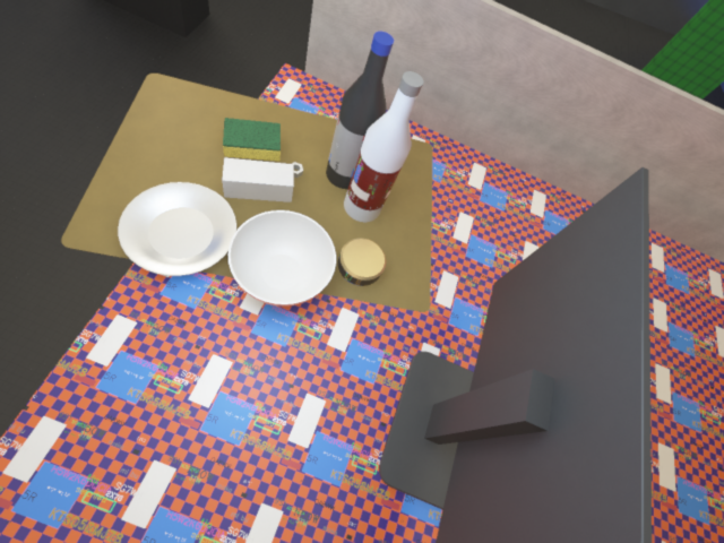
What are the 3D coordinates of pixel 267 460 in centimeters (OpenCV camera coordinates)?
(-13.5, 27.1, 56.9)

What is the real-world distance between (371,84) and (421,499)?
24.82 inches

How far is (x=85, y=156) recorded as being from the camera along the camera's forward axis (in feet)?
5.019

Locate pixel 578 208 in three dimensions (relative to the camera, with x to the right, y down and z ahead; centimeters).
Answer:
(51.7, -15.0, 94.8)

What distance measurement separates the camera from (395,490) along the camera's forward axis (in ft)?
1.938

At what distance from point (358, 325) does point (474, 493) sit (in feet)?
1.024

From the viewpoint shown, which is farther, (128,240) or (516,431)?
(128,240)

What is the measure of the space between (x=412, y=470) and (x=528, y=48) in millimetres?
912

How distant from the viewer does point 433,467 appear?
0.608 metres

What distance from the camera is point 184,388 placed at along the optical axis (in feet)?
1.919

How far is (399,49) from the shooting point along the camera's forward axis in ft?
3.282

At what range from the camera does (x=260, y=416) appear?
23.30 inches

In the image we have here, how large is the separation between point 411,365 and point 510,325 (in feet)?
0.608

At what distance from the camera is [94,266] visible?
1359 millimetres

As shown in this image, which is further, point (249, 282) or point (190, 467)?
point (249, 282)

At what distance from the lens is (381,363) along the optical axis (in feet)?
2.199

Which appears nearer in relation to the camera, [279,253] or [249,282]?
[249,282]
